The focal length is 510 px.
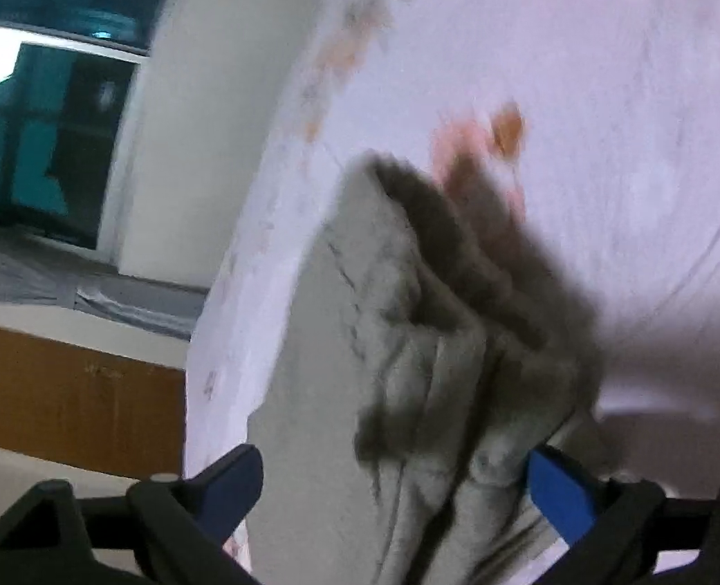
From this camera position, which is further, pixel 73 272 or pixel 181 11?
pixel 73 272

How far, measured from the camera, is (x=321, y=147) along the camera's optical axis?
59.0cm

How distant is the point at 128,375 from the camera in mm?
2146

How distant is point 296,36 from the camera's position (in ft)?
5.141

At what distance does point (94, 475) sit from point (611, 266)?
2.931 meters

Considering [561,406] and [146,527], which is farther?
[561,406]

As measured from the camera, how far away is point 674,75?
0.457 ft

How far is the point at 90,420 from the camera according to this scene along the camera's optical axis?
2.231 metres

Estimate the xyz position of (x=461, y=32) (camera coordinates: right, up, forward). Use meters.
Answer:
(0.064, 0.175, 0.307)

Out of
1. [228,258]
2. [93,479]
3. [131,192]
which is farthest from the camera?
[93,479]

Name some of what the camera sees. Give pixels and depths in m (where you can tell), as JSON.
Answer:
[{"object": "wooden cabinet", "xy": [43, 388], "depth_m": 2.090}, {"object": "pants", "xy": [410, 388]}]

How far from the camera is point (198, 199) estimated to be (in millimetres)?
1819

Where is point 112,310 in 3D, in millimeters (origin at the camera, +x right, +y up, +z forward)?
(-953, -53, 1815)

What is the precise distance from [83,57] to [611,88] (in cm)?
192.3

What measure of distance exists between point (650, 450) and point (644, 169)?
0.090 metres

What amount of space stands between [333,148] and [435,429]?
0.444 metres

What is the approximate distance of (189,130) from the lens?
1.687 m

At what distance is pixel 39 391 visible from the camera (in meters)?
2.088
